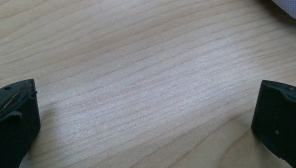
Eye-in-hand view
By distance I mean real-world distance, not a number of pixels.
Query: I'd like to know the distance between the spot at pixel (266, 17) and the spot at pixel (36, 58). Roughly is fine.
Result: approximately 127 mm
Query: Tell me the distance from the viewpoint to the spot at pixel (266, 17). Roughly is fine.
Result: approximately 129 mm
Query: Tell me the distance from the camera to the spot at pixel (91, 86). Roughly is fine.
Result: approximately 102 mm
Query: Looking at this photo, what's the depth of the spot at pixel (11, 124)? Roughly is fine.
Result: approximately 63 mm
